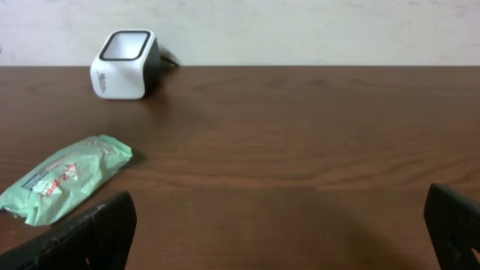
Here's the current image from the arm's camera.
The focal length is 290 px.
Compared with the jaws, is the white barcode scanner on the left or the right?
left
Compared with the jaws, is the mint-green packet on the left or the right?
left
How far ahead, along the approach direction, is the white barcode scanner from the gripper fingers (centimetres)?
37.3
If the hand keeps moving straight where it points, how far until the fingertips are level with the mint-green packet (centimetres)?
15.4
